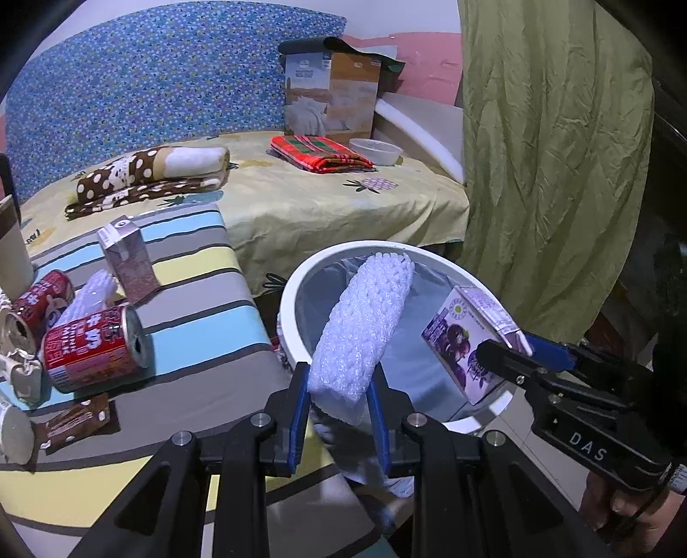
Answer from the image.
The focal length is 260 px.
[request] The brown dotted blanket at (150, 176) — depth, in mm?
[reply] 498 millimeters
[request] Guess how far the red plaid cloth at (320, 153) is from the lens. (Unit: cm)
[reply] 78.0 centimeters
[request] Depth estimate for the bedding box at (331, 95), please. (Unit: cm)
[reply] 87.2 centimeters
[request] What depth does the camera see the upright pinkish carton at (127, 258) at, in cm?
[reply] 16.7 centimeters
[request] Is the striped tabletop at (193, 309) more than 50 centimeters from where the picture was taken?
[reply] no
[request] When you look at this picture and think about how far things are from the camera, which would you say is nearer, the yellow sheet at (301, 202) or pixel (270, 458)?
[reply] pixel (270, 458)
